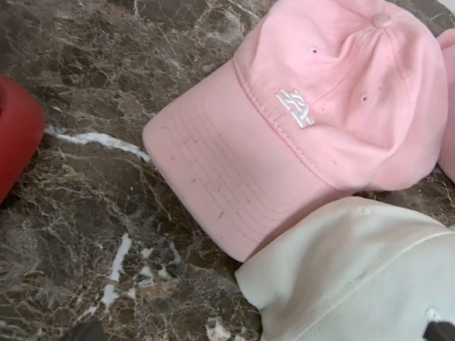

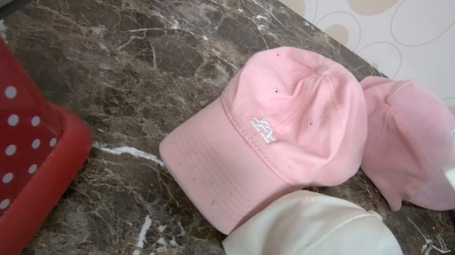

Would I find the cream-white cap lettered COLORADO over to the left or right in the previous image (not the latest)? right
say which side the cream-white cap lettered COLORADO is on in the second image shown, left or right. right
